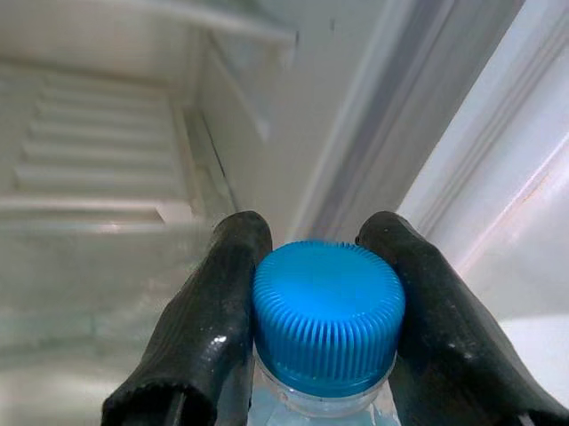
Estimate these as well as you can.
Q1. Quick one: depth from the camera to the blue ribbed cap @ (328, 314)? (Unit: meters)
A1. Looks like 0.063 meters.

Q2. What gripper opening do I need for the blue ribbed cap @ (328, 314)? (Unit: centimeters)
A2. Around 2.7 centimeters, I'd say.

